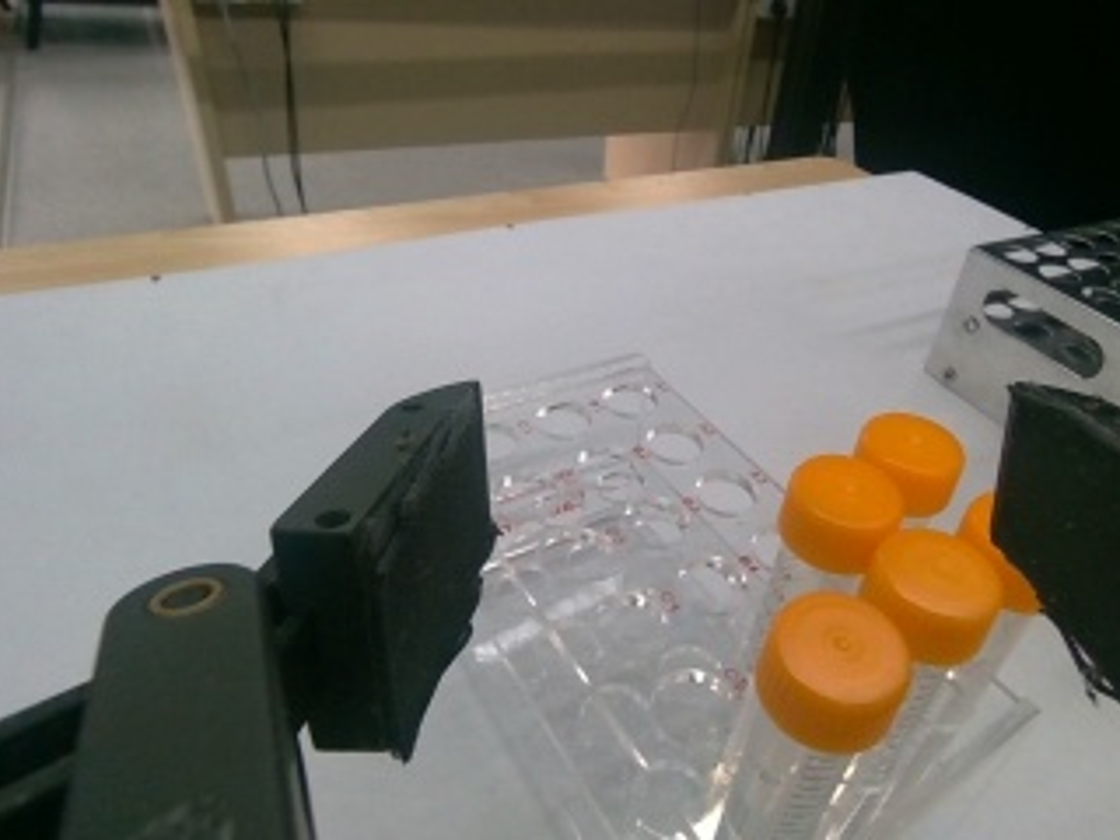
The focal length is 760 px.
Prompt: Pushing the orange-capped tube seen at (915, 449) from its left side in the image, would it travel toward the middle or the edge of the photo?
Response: the edge

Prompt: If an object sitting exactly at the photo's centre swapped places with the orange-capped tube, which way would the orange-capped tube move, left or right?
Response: left

